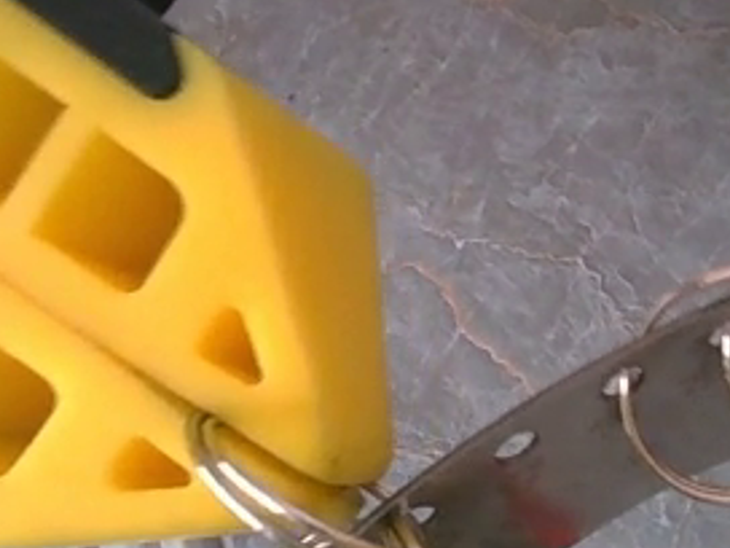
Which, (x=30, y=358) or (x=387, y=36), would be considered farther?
(x=387, y=36)

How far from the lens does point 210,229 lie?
0.294 feet

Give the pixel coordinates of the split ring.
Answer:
(280,495)

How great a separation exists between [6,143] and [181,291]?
0.069 ft

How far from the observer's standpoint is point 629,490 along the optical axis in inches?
4.50

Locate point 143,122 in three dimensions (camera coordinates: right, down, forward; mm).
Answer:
(-18, -13, 90)

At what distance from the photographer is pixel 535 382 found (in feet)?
0.956

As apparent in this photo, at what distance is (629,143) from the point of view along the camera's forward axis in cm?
30.0

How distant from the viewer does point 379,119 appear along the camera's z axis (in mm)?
390

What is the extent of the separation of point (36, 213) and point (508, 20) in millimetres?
292

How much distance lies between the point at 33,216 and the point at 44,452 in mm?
19

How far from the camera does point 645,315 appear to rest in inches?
10.77

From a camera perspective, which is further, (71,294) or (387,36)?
(387,36)

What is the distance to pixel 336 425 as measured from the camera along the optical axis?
3.54 inches

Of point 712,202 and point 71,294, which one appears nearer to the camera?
point 71,294

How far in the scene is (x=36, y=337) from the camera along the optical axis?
91 mm

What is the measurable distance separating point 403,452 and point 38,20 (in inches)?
9.44

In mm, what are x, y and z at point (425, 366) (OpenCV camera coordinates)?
(19, 29, 325)
